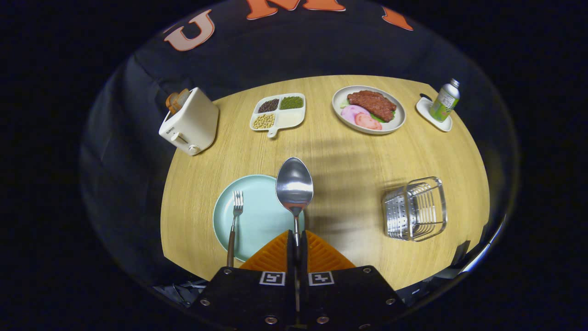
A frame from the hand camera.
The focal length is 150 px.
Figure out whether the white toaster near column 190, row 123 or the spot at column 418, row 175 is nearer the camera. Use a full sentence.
Between the spot at column 418, row 175 and the white toaster near column 190, row 123, the one more in the foreground is the spot at column 418, row 175.

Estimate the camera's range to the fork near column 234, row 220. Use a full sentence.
From the lens, the fork near column 234, row 220 is about 28.7cm away.

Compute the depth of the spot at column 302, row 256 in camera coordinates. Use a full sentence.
The z-distance from the camera to the spot at column 302, row 256 is 9.1cm.

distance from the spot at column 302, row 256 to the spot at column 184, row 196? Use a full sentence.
The distance separating the spot at column 302, row 256 and the spot at column 184, row 196 is roughly 45.2cm.

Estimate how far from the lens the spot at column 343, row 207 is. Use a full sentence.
The spot at column 343, row 207 appears at a camera distance of 27.6cm.

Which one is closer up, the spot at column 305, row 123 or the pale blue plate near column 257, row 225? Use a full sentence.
Between the spot at column 305, row 123 and the pale blue plate near column 257, row 225, the one that comes first in depth is the pale blue plate near column 257, row 225.

